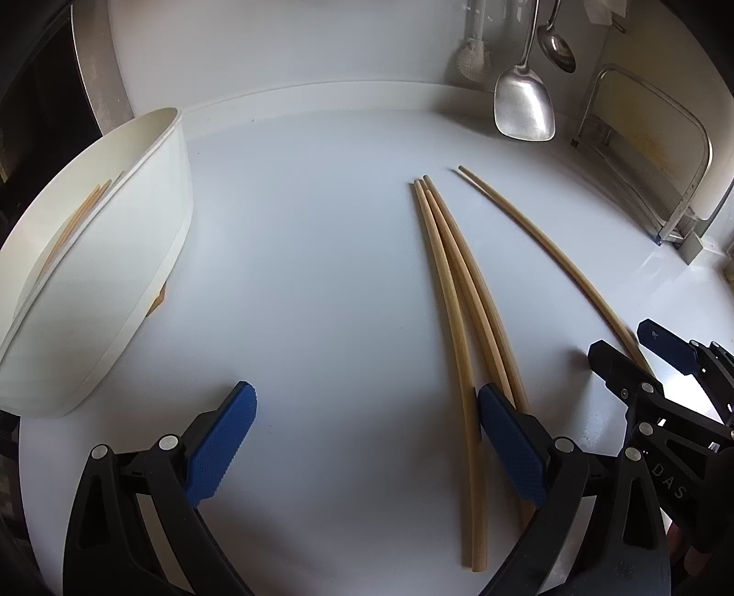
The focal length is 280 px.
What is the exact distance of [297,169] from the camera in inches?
8.31

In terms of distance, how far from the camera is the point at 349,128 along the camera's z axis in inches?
10.19

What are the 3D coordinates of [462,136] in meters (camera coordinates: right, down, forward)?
(0.105, -0.187, 0.257)

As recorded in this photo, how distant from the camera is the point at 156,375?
11.6 cm

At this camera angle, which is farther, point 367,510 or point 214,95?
point 214,95

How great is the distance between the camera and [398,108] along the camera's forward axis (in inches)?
11.78

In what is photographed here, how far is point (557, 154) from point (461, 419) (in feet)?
1.170

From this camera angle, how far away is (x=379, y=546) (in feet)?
0.265

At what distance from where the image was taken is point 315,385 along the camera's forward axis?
0.118m

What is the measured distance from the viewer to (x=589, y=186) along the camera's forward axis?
0.750ft

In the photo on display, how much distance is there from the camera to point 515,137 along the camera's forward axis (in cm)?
25.4

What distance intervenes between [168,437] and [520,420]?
0.115 meters

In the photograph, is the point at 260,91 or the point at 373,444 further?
the point at 260,91

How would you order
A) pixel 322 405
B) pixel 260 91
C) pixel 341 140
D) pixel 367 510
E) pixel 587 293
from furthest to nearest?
1. pixel 260 91
2. pixel 341 140
3. pixel 587 293
4. pixel 322 405
5. pixel 367 510

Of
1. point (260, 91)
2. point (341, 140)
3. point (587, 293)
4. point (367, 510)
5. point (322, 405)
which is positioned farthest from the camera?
point (260, 91)

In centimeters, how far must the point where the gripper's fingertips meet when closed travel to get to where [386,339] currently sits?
2.2

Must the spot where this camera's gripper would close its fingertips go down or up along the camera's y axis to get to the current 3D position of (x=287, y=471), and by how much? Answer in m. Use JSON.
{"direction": "down", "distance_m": 0.033}

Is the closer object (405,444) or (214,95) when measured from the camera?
(405,444)

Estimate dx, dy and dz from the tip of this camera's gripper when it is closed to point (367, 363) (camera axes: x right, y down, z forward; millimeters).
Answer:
(0, -9, -6)

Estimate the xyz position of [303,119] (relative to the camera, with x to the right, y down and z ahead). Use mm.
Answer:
(-78, -226, 279)

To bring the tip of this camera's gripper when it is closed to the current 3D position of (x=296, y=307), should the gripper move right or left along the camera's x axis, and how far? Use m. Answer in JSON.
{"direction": "left", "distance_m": 0.036}

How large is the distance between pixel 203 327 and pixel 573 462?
0.553 feet

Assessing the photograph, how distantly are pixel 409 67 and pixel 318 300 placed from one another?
33.1cm

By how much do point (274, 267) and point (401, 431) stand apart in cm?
11.0

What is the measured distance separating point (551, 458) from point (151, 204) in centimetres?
19.4

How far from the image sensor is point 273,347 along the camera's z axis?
12.7cm

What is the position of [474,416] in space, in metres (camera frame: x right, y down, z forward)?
(0.046, 0.047, 0.108)
